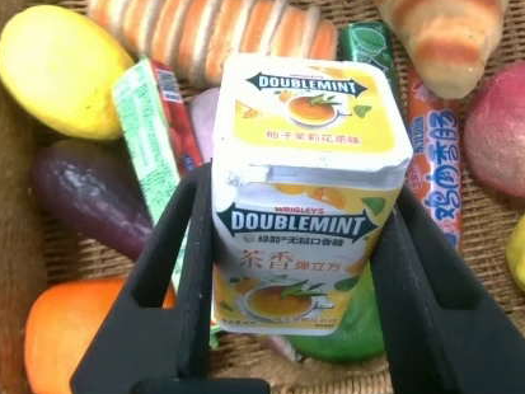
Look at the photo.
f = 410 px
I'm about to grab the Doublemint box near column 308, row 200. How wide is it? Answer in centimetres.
approx. 4.6 cm
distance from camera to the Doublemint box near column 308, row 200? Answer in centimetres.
approx. 10.2 cm
